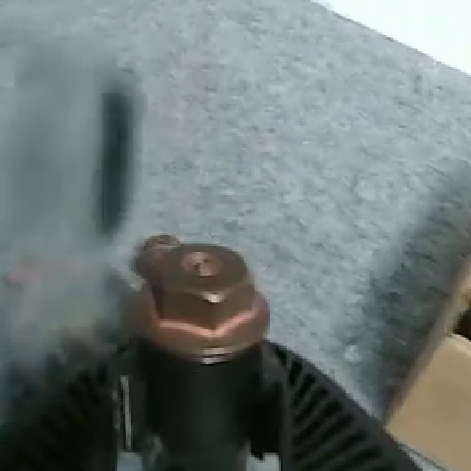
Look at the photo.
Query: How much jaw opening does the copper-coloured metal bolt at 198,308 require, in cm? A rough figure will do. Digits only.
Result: 2
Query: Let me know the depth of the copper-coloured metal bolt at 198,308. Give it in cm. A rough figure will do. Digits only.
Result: 10
